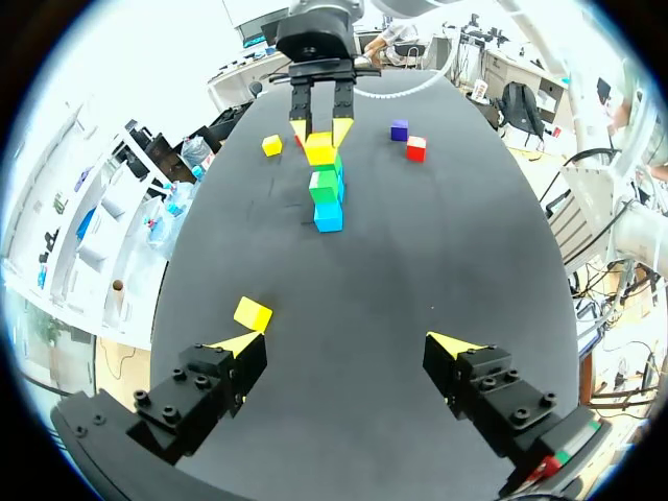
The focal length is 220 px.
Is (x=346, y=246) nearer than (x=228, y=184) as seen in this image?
Yes

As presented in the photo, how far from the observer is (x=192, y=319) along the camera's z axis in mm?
268

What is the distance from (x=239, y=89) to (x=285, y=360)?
360.9cm

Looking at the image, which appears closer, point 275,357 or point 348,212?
point 275,357

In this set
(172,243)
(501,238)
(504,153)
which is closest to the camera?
(501,238)

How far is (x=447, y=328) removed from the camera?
8.31 inches

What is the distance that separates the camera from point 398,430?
0.558 ft

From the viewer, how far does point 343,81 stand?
0.656 ft

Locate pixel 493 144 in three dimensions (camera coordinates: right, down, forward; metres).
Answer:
(0.301, -0.223, 0.326)

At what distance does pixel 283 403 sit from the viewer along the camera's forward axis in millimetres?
202

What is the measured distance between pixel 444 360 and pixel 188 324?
34.4cm

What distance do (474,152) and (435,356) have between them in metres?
0.38

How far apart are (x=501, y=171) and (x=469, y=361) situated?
37.5cm

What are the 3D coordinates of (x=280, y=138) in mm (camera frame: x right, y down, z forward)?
(-144, -265, 433)

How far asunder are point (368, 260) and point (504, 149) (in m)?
0.37

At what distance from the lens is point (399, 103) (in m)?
0.43

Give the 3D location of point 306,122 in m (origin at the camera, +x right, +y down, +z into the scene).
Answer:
(-0.044, -0.157, 0.224)

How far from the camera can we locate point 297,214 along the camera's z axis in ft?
1.04

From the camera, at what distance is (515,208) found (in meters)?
0.26

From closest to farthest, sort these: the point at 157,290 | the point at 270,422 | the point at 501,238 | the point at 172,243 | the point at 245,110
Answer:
the point at 270,422 → the point at 501,238 → the point at 172,243 → the point at 157,290 → the point at 245,110

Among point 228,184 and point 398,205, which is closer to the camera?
point 398,205

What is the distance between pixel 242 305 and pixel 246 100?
3575 mm

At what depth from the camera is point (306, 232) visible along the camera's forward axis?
0.979 ft
